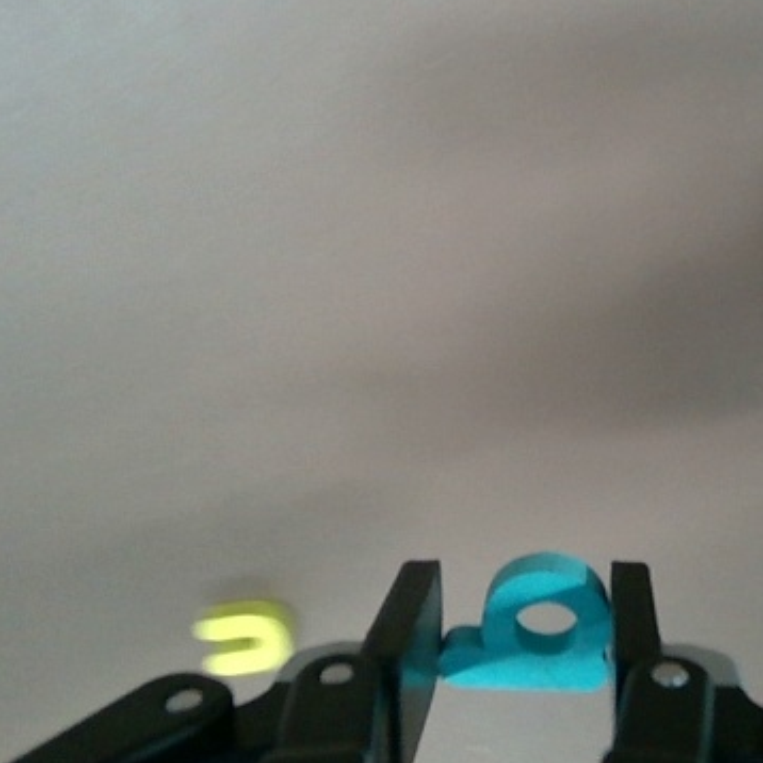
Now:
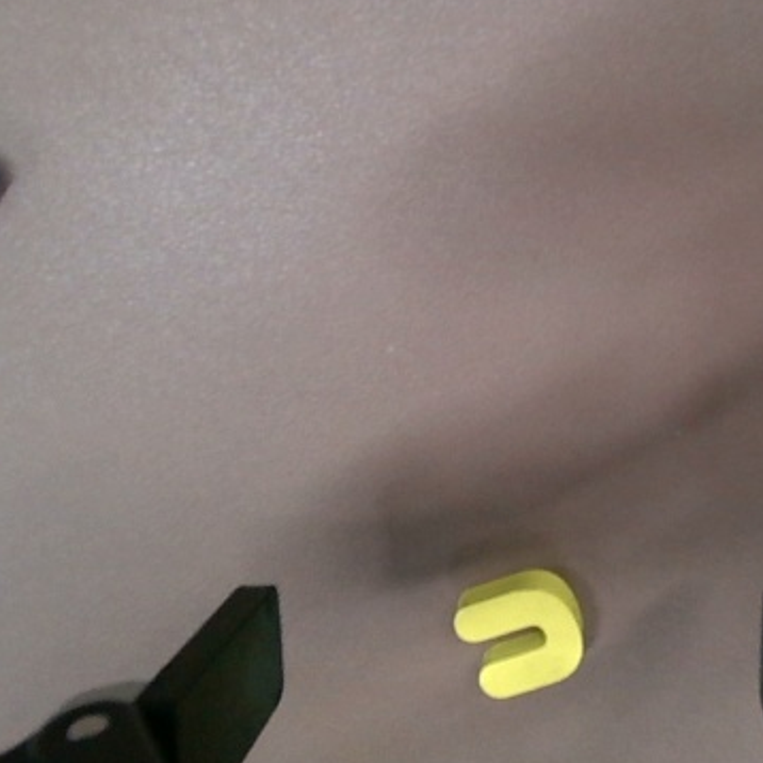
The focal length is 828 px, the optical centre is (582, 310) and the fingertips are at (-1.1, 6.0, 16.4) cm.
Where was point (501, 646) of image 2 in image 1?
[224, 645]
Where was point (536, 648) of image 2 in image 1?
[248, 649]
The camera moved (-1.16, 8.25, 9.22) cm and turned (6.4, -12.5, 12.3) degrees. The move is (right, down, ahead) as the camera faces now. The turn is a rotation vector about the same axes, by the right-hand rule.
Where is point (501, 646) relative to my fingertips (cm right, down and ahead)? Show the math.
Match in image 1: (224, 645)
Lens distortion: small
With the camera's turn undone = (224, 645) rotated by (-6.4, 12.5, -12.3) degrees = (495, 785)
Shift in y = 785 − 646 = 139 px
Pixels from centre = 785 − 310 = 475 px
Depth = (focal length × move down − pixels from centre × move ahead) / shift = (828 × 8.25 − 475 × 9.22) / 139 = (6831 − 4379.5) / 139 = 2451.5 / 139 = 17.6 cm
Right of the camera = (x − centre x) × depth / focal length = (501 − 582) × 17.6 / 828 = -1.7 cm
Down from the camera = (y − centre y) × depth / focal length = (646 − 310) × 17.6 / 828 = 7.1 cm
From the fingertips = (right, down, depth) − fingertips = (-1.7, 7.1, 17.6) − (-1.1, 6.0, 16.4) = (-0.6, 1.1, 1.2) cm
Between the fingers? maybe
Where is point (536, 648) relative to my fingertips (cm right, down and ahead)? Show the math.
Match in image 1: (248, 649)
Lens distortion: small
With the camera's turn undone = (248, 649) rotated by (-6.4, 12.5, -12.3) degrees = (518, 786)
Shift in y = 786 − 648 = 138 px
Pixels from centre = 786 − 310 = 476 px
Depth = (focal length × move down − pixels from centre × move ahead) / shift = (828 × 8.25 − 476 × 9.22) / 138 = (6831 − 4388.72) / 138 = 2442.28 / 138 = 17.7 cm
Right of the camera = (x − centre x) × depth / focal length = (536 − 582) × 17.7 / 828 = -1.0 cm
Down from the camera = (y − centre y) × depth / focal length = (648 − 310) × 17.7 / 828 = 7.2 cm
From the fingertips = (right, down, depth) − fingertips = (-1.0, 7.2, 17.7) − (-1.1, 6.0, 16.4) = (0.1, 1.2, 1.3) cm
Between the fingers? maybe
